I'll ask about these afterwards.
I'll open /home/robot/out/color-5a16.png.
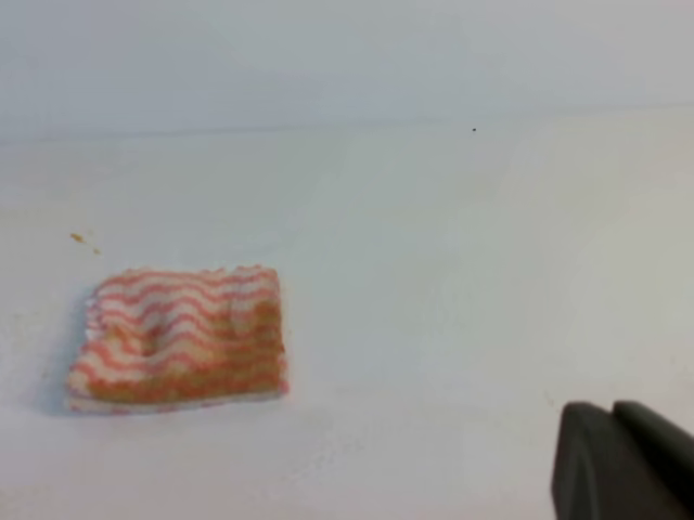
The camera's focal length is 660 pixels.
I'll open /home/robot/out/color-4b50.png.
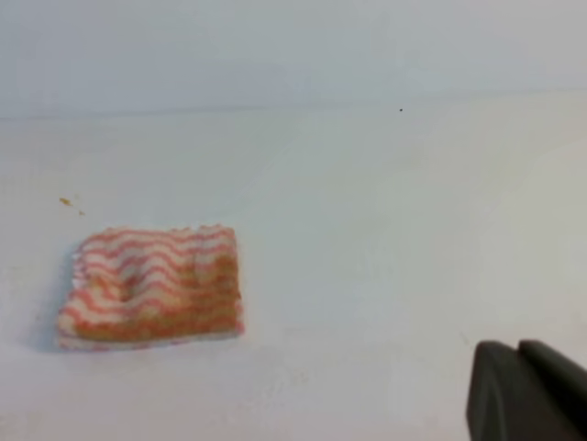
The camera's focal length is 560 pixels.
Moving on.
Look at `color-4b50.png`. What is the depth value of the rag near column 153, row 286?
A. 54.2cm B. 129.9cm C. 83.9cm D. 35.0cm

D

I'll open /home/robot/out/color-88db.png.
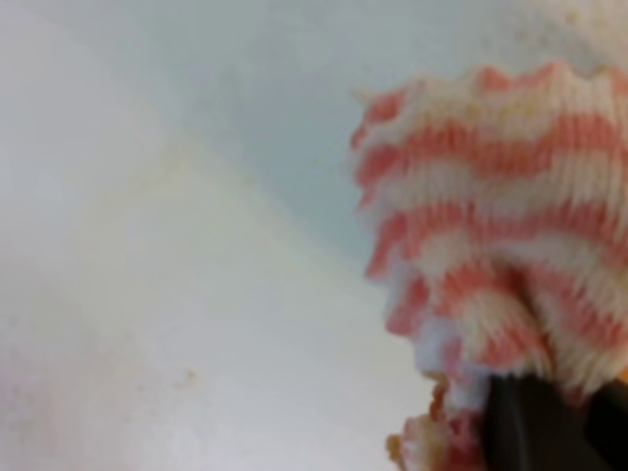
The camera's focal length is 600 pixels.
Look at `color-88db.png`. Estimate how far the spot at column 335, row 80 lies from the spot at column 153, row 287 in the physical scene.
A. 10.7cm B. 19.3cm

A

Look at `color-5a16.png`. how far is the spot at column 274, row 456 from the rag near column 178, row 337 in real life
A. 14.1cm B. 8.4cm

B

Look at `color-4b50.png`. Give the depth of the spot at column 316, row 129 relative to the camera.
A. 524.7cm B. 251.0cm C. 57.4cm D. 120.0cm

C

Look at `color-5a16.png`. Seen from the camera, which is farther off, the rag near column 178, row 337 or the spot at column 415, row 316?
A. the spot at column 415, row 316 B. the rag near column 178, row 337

A

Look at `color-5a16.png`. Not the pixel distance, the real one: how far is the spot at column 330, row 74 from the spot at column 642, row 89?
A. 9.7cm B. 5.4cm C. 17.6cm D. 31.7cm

D

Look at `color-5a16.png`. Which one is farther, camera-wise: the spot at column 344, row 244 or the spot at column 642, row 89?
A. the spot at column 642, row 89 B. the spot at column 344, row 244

A

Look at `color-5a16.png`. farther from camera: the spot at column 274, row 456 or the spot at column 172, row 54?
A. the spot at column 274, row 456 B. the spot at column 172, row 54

B

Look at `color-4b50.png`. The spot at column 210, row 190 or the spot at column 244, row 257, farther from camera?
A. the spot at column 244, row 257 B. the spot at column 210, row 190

B

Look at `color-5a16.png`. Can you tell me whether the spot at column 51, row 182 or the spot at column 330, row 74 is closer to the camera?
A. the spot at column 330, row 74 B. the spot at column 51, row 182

B

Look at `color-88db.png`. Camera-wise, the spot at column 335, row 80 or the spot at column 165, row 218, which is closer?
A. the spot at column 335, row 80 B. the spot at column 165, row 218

A

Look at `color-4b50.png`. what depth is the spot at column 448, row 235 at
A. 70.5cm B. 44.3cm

B

